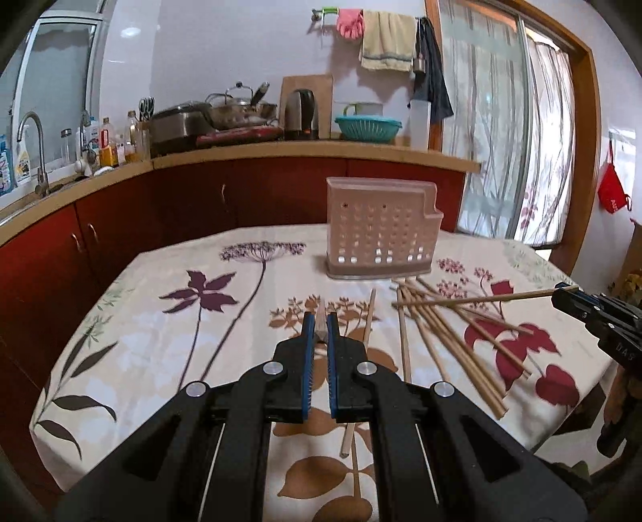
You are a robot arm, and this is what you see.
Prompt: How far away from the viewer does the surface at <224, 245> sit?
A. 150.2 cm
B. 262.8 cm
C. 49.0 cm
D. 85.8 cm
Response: C

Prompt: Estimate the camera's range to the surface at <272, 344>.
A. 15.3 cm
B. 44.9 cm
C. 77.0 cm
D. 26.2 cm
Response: D

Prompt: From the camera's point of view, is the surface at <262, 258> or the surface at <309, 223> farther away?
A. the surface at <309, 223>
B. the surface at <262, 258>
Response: A

